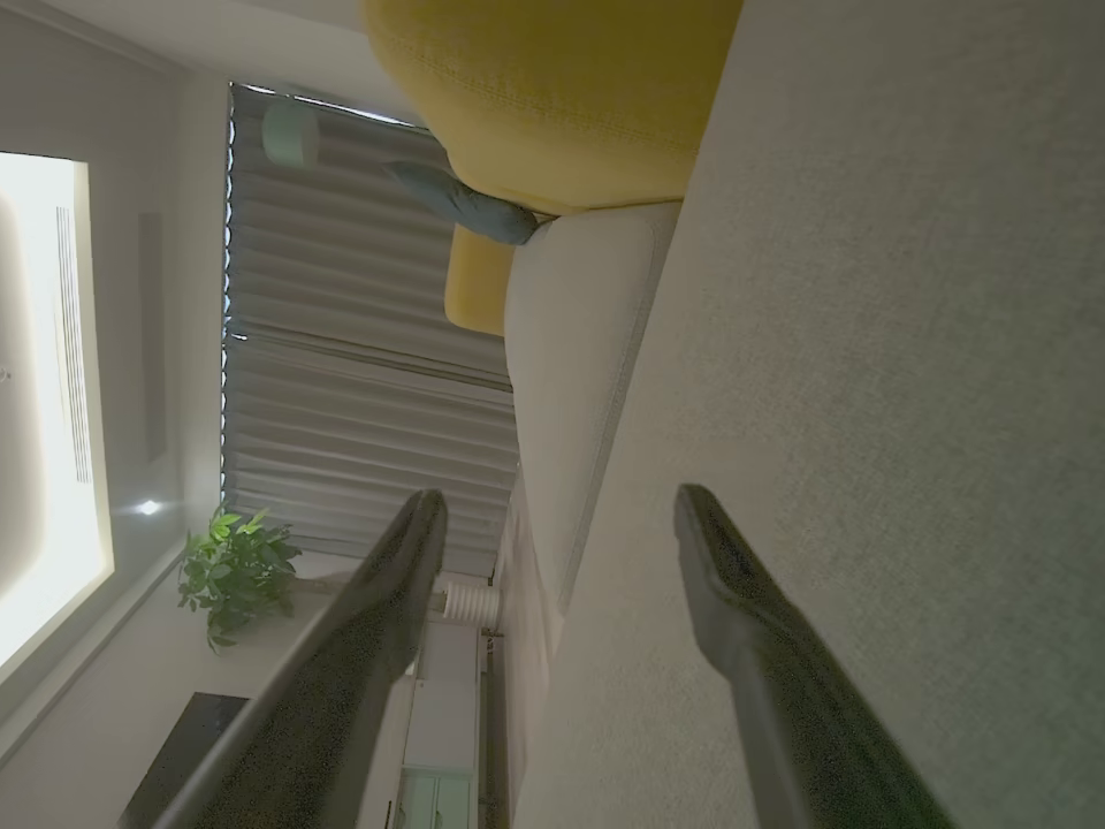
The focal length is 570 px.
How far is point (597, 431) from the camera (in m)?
0.691
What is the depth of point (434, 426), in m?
4.103
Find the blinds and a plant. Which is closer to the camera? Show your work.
Blinds: pixel (357, 393), depth ≈ 396.2 cm
Plant: pixel (236, 570), depth ≈ 334.3 cm
Depths: 334.3 < 396.2
Answer: plant
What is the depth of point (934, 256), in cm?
16.5
